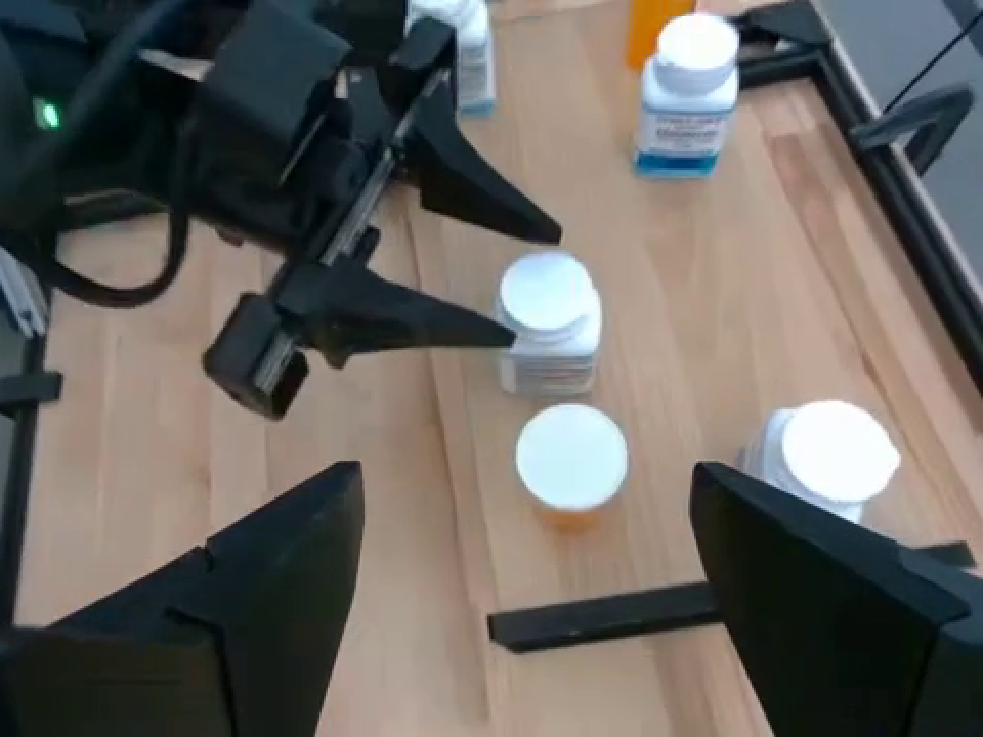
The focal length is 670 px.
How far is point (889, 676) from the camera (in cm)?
6.3
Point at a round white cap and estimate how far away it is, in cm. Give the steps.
Location: (570, 453)
Edges: (517, 457), (627, 457)
Apparent size = 627 − 517 = 110 px
Physical size ≈ 4.5 cm
Distance from the camera = focal length × physical size ÷ apparent size = 670 × 4.5 ÷ 110 = 27.4 cm
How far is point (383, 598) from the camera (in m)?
0.46
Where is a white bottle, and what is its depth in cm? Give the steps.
Location: (689, 78)
Edges: (642, 91), (734, 101)
Apparent size = √((734 − 642)² + (101 − 91)²) = 93 px
Physical size ≈ 4.7 cm
Distance from the camera = focal length × physical size ÷ apparent size = 670 × 4.7 ÷ 93 = 33.9 cm
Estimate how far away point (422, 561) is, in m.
0.47
